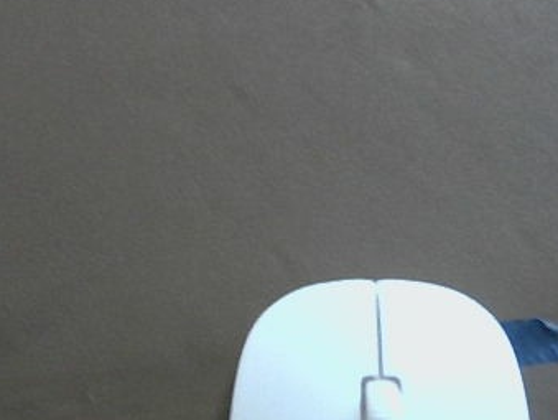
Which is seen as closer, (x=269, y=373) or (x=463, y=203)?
(x=269, y=373)

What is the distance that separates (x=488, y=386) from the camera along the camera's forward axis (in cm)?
13.9

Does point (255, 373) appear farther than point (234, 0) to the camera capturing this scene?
No

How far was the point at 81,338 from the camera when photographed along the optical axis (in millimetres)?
166

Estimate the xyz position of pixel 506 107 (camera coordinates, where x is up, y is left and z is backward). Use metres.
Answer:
(0.023, -0.051, -0.173)

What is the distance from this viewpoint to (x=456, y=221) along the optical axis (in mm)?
168

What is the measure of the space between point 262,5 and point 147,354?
0.083 meters

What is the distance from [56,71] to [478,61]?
0.095 meters

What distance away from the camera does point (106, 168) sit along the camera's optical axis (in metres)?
0.173

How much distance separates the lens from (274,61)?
17.6 cm

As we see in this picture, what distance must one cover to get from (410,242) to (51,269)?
0.258 ft

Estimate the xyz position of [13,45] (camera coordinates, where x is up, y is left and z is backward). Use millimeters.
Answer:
(37, 60, -179)

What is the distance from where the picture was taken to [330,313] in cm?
14.5

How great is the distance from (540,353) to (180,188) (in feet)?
0.284

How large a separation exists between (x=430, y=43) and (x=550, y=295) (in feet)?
0.206

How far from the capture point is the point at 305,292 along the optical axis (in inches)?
5.82

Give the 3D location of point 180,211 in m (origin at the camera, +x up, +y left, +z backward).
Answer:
(0.000, 0.022, -0.170)

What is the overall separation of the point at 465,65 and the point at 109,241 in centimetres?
8.9

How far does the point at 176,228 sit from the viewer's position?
0.170 meters

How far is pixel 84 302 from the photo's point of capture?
167 millimetres

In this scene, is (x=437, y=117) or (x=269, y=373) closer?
(x=269, y=373)
